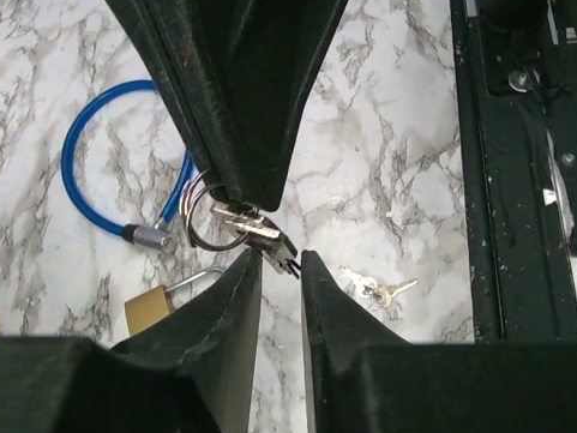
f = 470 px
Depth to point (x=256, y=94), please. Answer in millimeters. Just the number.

109

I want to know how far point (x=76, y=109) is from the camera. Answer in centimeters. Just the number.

62.8

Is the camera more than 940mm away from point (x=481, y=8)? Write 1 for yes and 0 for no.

0

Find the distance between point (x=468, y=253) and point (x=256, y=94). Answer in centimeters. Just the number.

37.7

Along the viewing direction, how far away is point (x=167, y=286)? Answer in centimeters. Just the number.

50.0

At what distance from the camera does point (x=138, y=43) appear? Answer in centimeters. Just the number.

10.5

